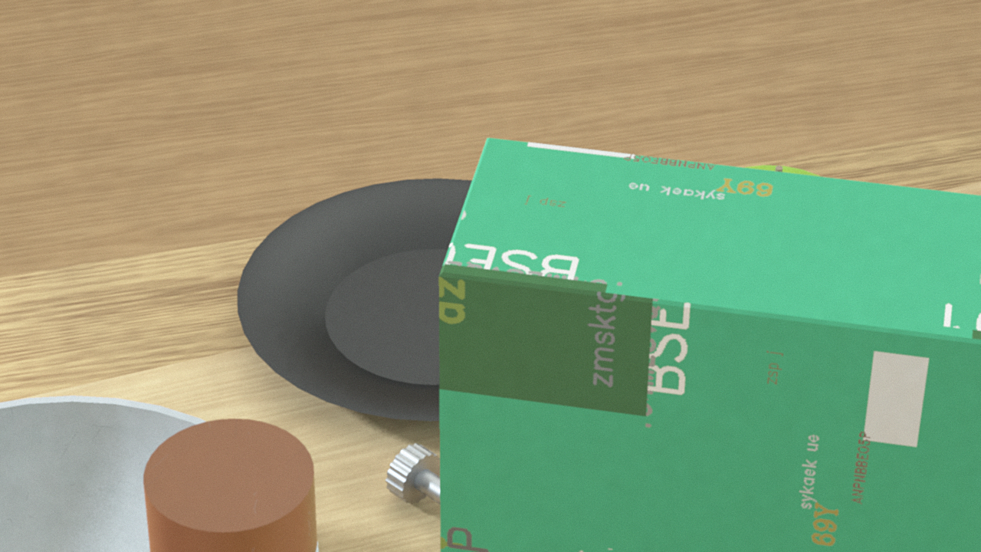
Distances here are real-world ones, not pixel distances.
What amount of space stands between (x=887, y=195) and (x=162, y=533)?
0.271 metres

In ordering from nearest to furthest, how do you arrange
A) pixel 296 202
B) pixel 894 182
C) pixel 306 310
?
pixel 306 310
pixel 894 182
pixel 296 202

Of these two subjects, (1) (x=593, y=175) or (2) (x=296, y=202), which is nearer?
(1) (x=593, y=175)

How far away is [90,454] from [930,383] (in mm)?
345

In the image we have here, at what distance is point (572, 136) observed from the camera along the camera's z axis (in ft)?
8.785

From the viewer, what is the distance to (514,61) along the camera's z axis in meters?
2.788

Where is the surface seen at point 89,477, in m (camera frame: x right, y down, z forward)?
(-0.134, 0.067, 0.882)

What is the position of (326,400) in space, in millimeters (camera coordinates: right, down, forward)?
(-57, 43, 924)

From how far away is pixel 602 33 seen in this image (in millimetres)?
2833

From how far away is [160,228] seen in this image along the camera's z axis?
8.361ft

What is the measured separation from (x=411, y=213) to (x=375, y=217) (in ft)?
0.047

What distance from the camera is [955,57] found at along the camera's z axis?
110.24 inches

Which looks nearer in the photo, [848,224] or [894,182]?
[848,224]

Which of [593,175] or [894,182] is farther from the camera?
[894,182]

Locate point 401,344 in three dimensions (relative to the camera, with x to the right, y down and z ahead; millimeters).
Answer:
(-32, 25, 965)

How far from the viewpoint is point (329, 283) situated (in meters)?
0.991

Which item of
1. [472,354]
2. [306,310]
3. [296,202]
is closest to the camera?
[472,354]

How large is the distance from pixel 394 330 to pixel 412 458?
8.9 centimetres

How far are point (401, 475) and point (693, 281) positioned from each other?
270 millimetres

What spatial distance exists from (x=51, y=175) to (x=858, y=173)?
1660 millimetres

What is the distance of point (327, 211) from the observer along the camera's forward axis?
101.4cm

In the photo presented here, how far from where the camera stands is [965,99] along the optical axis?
273.8 centimetres

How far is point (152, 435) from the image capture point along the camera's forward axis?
2.881 feet
